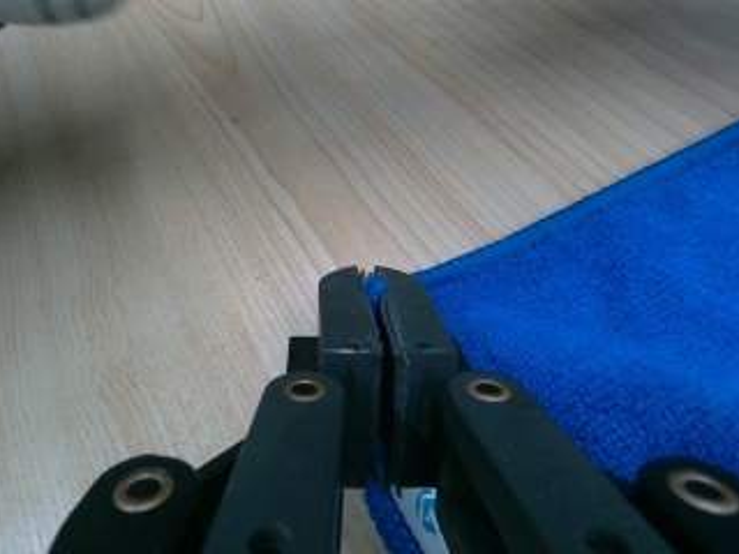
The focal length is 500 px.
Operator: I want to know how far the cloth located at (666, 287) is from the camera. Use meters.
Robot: It's 0.115 m away.
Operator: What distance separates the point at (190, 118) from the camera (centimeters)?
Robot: I'd estimate 16.9 cm.
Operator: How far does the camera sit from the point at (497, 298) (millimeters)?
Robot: Maybe 116 mm.
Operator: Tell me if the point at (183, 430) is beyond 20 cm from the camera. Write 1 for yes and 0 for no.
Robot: 0
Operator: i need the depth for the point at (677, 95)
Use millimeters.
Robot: Depth: 171 mm.
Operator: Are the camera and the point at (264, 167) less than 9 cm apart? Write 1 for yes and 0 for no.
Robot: 0
